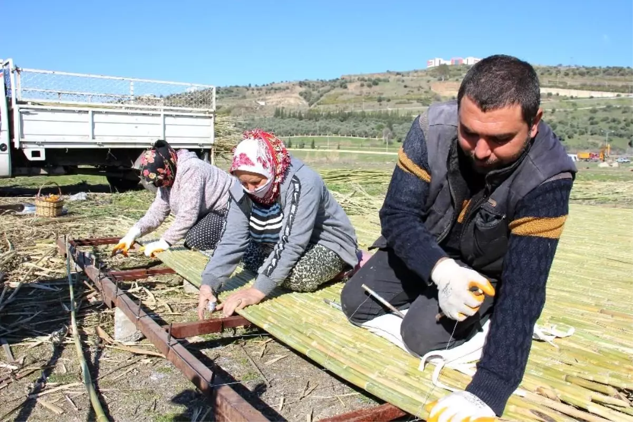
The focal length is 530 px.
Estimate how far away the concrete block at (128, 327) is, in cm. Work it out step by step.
Opposite edges: (114, 308), (142, 337)
Actual span ≈ 22.8 cm
Span in the image = √((142 - 114)² + (337 - 308)²) = 40 px
Distance from the camera = focal length × actual span / span in the image = 530 × 22.8 / 40 = 302.1 cm
